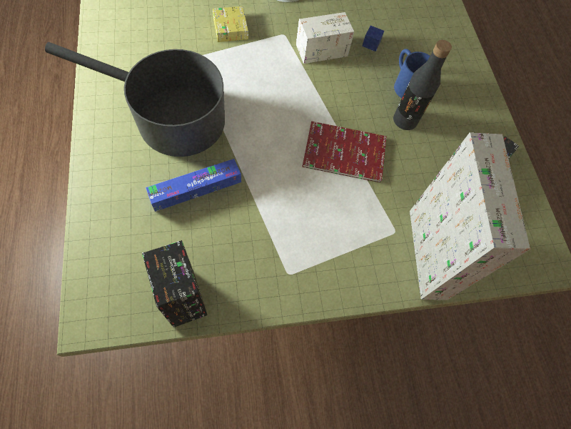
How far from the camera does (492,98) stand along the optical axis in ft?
3.630

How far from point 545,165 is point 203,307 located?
1.684 metres

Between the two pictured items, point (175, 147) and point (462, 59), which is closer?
point (175, 147)

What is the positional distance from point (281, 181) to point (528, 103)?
5.148ft

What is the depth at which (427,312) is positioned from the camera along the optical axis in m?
1.555

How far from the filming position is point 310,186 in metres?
0.962

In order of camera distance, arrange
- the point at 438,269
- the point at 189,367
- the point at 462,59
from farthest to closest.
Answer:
1. the point at 189,367
2. the point at 462,59
3. the point at 438,269

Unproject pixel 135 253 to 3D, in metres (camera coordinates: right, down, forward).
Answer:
(-0.294, 0.076, 0.870)

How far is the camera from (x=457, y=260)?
2.362 feet

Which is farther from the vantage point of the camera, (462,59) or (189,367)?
(189,367)

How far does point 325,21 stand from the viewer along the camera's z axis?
1.063 metres

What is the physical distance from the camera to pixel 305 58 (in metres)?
1.091

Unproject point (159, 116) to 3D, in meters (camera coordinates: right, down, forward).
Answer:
(-0.286, -0.223, 1.005)

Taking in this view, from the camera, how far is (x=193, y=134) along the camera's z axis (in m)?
0.907

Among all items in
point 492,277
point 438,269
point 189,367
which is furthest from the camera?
point 189,367

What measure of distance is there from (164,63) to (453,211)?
67.6cm

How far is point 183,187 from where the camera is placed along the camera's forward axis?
89.8cm

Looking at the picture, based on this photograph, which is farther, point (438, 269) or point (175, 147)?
point (175, 147)

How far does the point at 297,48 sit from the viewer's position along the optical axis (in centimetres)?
112.5

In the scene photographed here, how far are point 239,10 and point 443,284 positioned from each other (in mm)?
831

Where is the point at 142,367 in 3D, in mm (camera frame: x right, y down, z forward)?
(-455, 485, 1411)

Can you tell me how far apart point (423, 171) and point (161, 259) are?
613 mm

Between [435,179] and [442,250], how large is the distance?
0.441 feet
